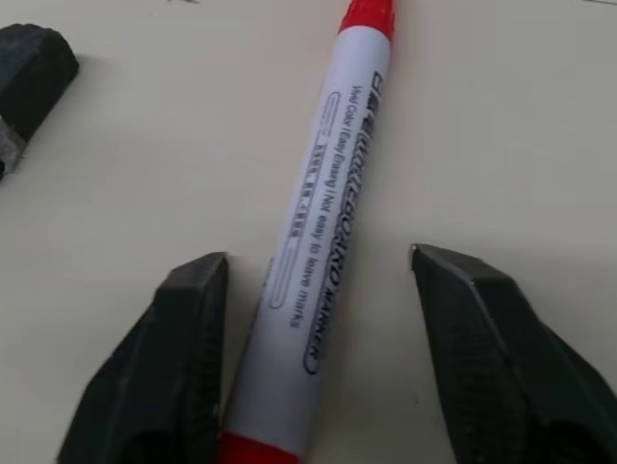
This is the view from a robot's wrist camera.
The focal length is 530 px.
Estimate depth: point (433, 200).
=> About 11 cm.
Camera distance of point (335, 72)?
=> Somewhere near 12 cm.
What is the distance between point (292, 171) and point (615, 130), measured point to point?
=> ~8 cm
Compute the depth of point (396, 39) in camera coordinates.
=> 14 cm.
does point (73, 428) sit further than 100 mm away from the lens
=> no
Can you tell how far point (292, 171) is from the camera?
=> The depth is 12 cm.
